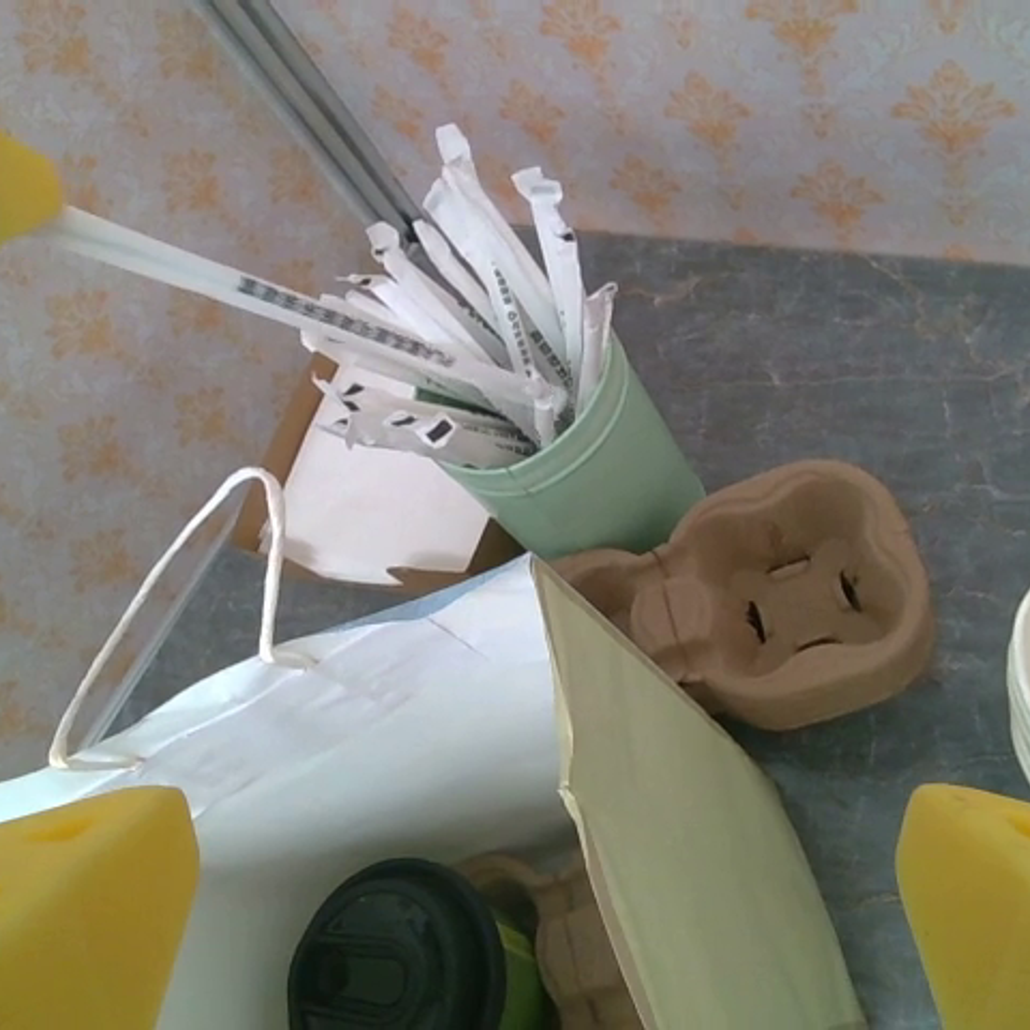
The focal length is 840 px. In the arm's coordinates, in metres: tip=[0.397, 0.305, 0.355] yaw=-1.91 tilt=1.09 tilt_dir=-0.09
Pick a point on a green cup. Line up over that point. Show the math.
Green cup: at (567, 483)
Spot straight below the gripper: (892, 988)
Offset right in the picture: about -0.083 m
Offset up in the picture: about 0.197 m
Picture right, in the arm's axes = (cos(yaw), sin(yaw)) = (cos(-1.91), sin(-1.91)) = (-0.333, -0.943)
Picture up, in the arm's axes = (-sin(yaw), cos(yaw)) = (0.943, -0.333)
Move = offset right * picture right + offset up * picture up = -0.083 * (-0.333, -0.943) + 0.197 * (0.943, -0.333) = (0.213, 0.013) m
Goal = tip + move = (0.397, 0.305) + (0.213, 0.013) = (0.610, 0.318) m
Length of the move = sqrt(0.213^2 + 0.013^2) = 0.213 m
Lined up already (within 0.02 m)? 0.213 >= 0.02, so no
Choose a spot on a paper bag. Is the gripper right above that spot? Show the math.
Paper bag: at (363, 732)
Spot straight below the gripper: (892, 988)
Offset right in the picture: about -0.125 m
Offset up in the picture: about 0.066 m
Picture right, in the arm's axes = (cos(yaw), sin(yaw)) = (cos(-1.91), sin(-1.91)) = (-0.333, -0.943)
Picture up, in the arm's axes = (-sin(yaw), cos(yaw)) = (0.943, -0.333)
Move = offset right * picture right + offset up * picture up = -0.125 * (-0.333, -0.943) + 0.066 * (0.943, -0.333) = (0.104, 0.096) m
Goal = tip + move = (0.397, 0.305) + (0.104, 0.096) = (0.501, 0.401) m
Length of the move = sqrt(0.104^2 + 0.096^2) = 0.142 m
Lined up (within 0.02 m)? 0.142 >= 0.02, so no
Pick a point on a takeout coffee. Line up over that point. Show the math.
Takeout coffee: at (398, 949)
Spot straight below the gripper: (892, 988)
Offset right in the picture: about -0.159 m
Offset up in the picture: about 0.012 m
Picture right, in the arm's axes = (cos(yaw), sin(yaw)) = (cos(-1.91), sin(-1.91)) = (-0.333, -0.943)
Picture up, in the arm's axes = (-sin(yaw), cos(yaw)) = (0.943, -0.333)
Move = offset right * picture right + offset up * picture up = -0.159 * (-0.333, -0.943) + 0.012 * (0.943, -0.333) = (0.064, 0.146) m
Goal = tip + move = (0.397, 0.305) + (0.064, 0.146) = (0.461, 0.451) m
Length of the move = sqrt(0.064^2 + 0.146^2) = 0.159 m
Lined up already (within 0.02 m)? 0.159 >= 0.02, so no
